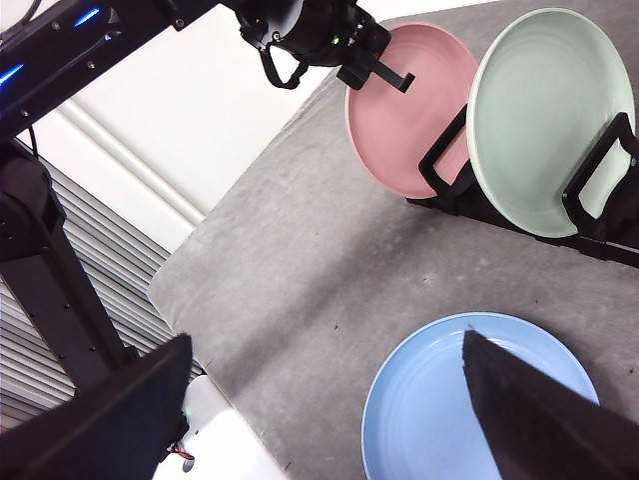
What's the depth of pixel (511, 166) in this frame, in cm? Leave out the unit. 41
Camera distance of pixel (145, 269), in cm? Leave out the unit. 160
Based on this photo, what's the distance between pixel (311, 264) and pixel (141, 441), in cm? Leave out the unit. 56
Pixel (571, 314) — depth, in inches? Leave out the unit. 16
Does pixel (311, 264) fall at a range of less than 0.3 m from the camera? no
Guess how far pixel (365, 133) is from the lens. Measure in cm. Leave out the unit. 53
